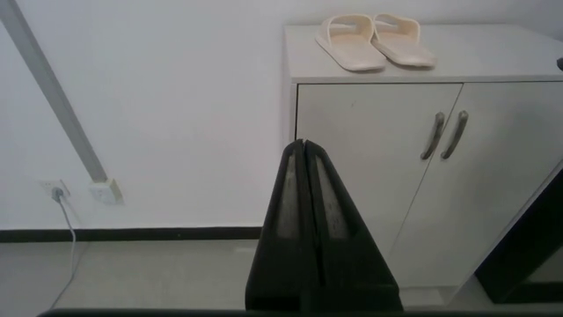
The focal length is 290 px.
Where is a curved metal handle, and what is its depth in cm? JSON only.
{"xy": [441, 118], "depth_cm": 40.4}
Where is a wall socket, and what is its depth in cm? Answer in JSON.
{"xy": [47, 184], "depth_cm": 77.2}
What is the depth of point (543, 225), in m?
0.657
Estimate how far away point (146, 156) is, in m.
0.729
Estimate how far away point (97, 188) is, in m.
0.760
